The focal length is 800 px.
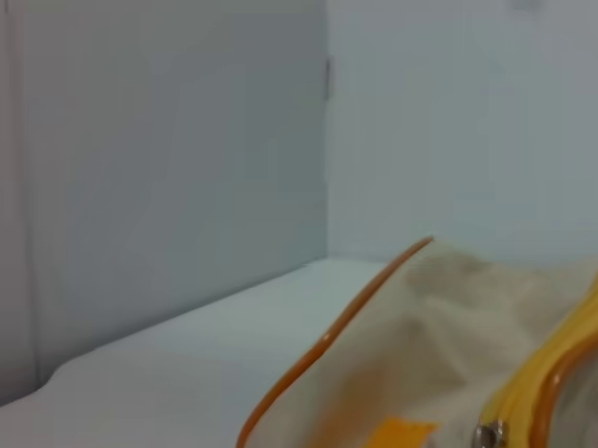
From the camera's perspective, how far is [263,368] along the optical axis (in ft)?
1.79

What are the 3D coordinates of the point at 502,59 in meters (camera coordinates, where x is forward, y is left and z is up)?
(0.780, -0.197, 0.159)

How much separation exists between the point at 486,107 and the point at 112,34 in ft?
1.27

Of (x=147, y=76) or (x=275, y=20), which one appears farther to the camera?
(x=275, y=20)

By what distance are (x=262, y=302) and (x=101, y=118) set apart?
0.23m

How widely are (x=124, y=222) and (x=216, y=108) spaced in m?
0.14

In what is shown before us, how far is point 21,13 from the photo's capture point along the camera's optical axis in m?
0.50

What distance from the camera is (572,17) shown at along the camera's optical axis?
2.462ft

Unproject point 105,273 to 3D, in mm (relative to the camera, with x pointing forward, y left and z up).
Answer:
(587, 141, -37)

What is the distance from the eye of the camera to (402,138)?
832 millimetres

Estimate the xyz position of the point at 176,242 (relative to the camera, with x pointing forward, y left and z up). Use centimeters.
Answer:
(65.5, 10.0, -1.5)

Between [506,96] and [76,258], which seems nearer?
[76,258]

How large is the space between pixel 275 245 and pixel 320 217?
0.306 ft

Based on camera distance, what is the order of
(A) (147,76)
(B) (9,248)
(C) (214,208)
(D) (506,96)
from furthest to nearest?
(D) (506,96) > (C) (214,208) > (A) (147,76) > (B) (9,248)

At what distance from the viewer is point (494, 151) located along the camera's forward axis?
79.7 centimetres

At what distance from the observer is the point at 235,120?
712 mm

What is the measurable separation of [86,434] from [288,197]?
0.40 meters

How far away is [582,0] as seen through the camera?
2.445 ft

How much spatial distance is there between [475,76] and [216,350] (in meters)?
0.39

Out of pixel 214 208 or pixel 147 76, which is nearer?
pixel 147 76

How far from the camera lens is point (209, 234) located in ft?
2.28

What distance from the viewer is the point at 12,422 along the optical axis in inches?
17.99

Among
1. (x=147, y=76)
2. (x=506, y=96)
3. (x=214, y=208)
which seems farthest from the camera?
(x=506, y=96)
